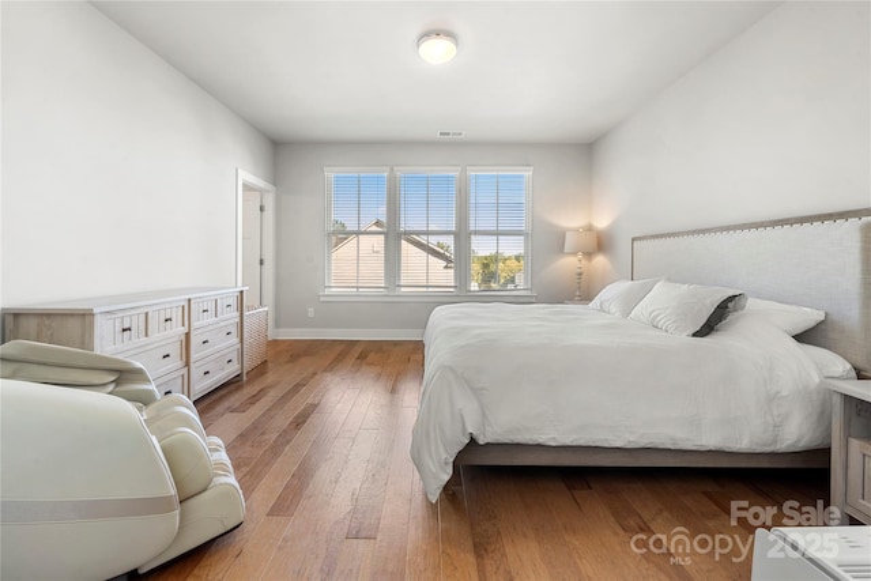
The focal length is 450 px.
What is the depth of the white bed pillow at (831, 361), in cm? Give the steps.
Edge pixels: (799, 346), (856, 375)
Real size ≈ 28.3 cm
Apparent size = √((856 - 799)² + (375 - 346)²) = 64 px
Depth = focal length × real size / apparent size = 450 × 28.3 / 64 = 199.0 cm
